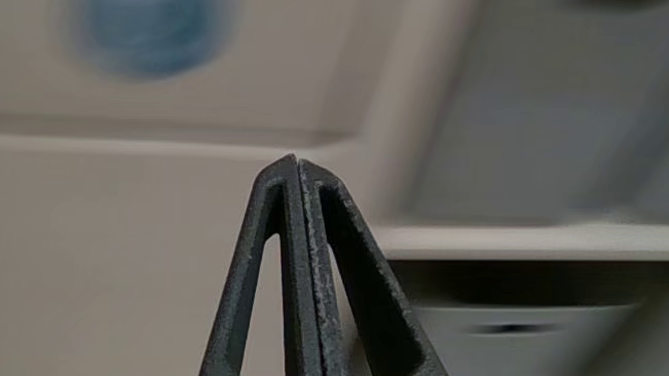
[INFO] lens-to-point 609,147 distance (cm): 66.7
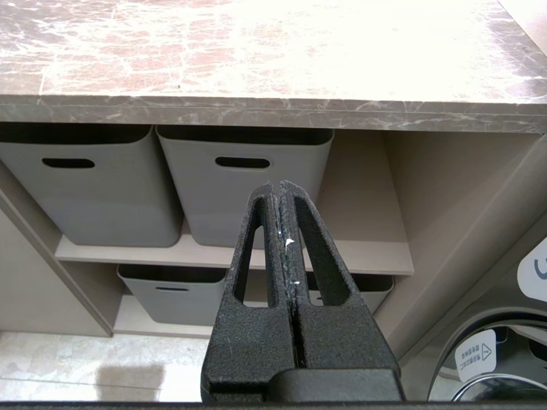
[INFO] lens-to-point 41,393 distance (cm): 95.6
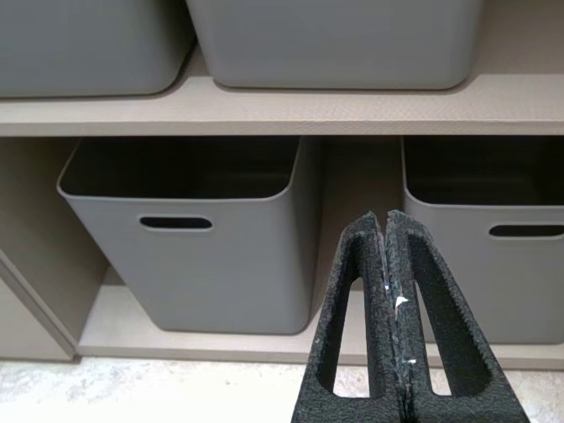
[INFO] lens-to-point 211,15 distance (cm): 44.8
